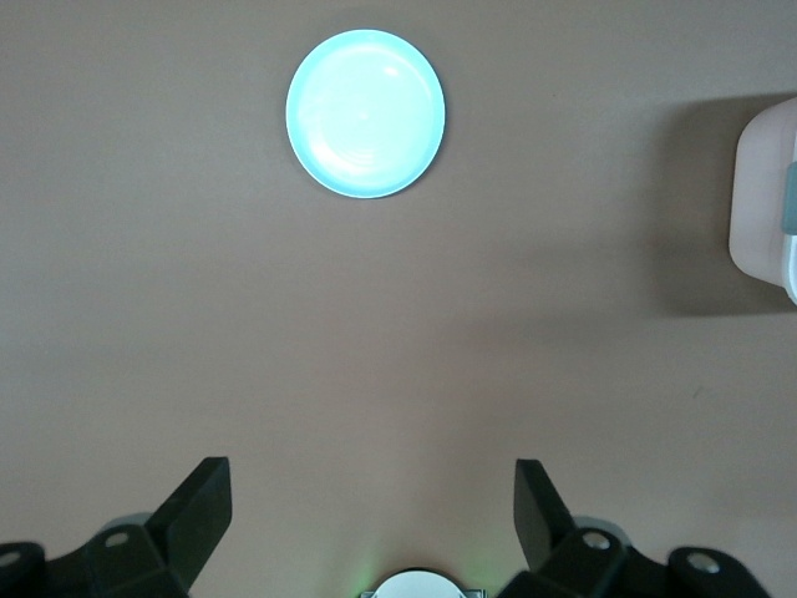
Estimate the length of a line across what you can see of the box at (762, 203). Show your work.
Real size ≈ 18.2 cm
Opposite edges: (762, 111), (762, 280)
Apparent size = 280 - 111 = 169 px
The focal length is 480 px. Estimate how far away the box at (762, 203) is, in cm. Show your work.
Distance = focal length × real size / apparent size = 480 × 18.2 / 169 = 51.7 cm
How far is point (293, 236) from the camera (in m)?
0.609
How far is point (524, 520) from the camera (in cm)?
14.1
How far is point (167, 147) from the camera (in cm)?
59.2
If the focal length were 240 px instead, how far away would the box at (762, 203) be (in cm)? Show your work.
Distance = focal length × real size / apparent size = 240 × 18.2 / 169 = 25.8 cm
